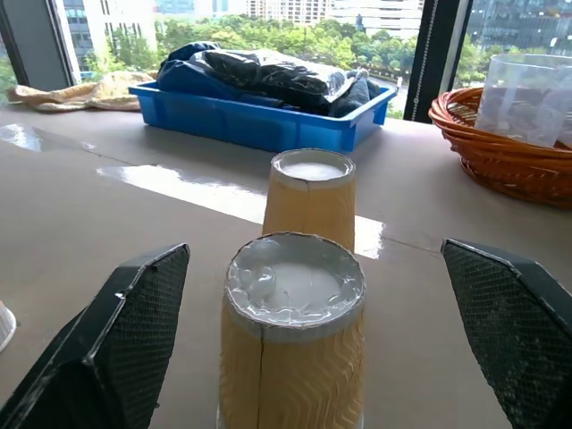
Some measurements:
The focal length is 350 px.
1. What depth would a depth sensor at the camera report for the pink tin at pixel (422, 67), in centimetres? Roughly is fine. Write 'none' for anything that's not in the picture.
none
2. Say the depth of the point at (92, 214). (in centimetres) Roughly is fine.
32
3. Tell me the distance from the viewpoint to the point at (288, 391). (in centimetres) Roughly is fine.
11
